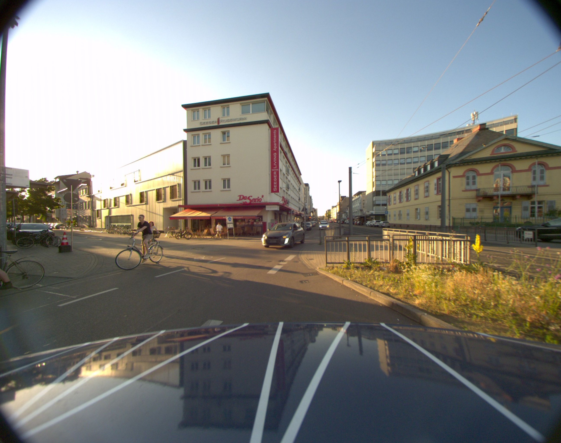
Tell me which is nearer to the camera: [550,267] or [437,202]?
[550,267]

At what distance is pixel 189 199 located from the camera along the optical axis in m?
24.3

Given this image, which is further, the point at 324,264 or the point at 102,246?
the point at 102,246

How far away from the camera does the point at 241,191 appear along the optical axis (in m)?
23.0

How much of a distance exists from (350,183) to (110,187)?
46.0 m

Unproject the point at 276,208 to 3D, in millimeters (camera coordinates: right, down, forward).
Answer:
(-521, -1647, 20859)

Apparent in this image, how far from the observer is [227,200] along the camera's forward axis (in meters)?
23.3

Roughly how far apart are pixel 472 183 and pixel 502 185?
7156 mm

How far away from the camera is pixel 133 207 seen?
33.3m

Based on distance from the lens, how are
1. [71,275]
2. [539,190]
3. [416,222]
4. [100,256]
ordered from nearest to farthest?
[71,275] < [100,256] < [539,190] < [416,222]

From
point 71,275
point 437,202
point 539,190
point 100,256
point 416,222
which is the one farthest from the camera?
point 416,222

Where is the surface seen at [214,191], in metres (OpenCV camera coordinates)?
(-8.03, -3.88, 23.64)

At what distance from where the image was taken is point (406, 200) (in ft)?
131

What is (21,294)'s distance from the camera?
4.81 m

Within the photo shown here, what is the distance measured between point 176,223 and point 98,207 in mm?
29128

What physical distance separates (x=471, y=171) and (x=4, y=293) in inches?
1556

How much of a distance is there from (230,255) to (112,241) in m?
17.3

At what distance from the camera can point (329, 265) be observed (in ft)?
23.0

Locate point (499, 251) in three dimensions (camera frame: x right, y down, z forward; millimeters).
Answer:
(10734, 1372, 9714)

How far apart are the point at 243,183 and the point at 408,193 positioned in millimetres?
34174

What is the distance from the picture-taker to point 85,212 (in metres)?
49.9

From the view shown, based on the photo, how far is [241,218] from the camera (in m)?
19.4

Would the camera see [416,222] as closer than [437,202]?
No
